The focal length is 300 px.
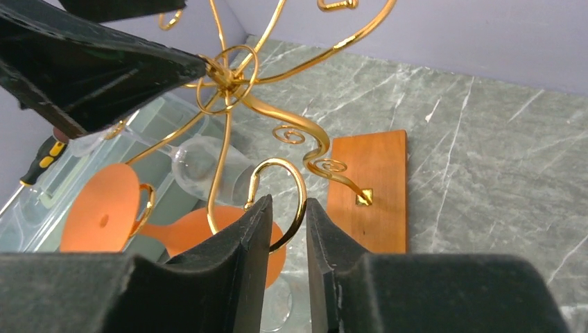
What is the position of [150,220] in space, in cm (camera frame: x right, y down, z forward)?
(-25.9, 9.6, 52.0)

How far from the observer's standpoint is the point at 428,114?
483 millimetres

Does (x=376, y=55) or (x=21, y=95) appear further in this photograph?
(x=376, y=55)

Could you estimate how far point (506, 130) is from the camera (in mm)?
423

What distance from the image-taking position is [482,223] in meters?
0.392

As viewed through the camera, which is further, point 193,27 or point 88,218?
point 193,27

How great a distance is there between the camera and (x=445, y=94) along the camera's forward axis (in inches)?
19.01

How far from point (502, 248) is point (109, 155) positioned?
0.560 metres

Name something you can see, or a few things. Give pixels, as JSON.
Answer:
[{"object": "orange wine glass", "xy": [97, 215]}]

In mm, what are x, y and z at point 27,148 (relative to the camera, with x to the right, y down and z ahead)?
(-487, -30, 533)

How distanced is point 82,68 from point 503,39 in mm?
472

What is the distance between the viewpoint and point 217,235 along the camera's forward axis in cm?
9.4

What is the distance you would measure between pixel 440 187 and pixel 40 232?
58.9 cm

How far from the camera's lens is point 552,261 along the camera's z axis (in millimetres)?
347

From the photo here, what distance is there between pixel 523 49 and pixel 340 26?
0.958 ft

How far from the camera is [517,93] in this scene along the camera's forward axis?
17.16 inches

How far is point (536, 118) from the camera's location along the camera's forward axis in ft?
1.352

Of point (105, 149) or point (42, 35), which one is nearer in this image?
point (42, 35)
